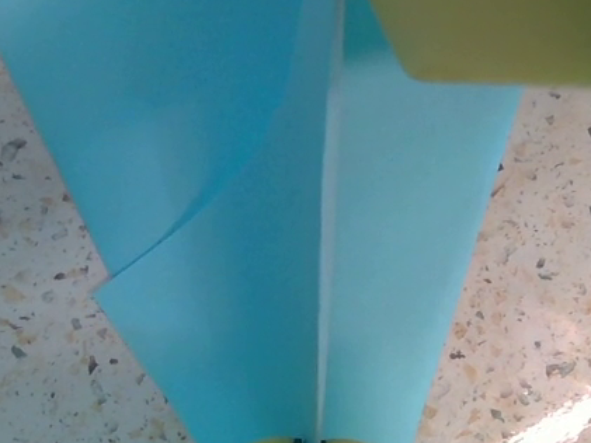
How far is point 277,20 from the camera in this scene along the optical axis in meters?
0.120

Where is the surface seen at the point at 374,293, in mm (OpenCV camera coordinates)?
(16, 15, 111)

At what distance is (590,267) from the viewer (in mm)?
113

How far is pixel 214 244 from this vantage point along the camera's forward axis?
0.370ft

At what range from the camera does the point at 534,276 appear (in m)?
0.113

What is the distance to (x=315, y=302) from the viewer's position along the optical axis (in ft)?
0.362

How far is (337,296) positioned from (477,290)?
0.029 m

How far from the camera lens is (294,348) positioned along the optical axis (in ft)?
0.356

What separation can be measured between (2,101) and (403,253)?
0.090 m

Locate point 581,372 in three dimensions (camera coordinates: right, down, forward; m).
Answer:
(0.059, 0.031, 0.110)

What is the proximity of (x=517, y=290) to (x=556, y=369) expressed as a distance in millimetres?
18

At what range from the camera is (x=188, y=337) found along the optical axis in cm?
11.0

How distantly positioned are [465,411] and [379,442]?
1.9cm

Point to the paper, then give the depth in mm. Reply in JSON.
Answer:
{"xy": [205, 125], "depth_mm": 117}

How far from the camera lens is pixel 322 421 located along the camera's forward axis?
10.6cm
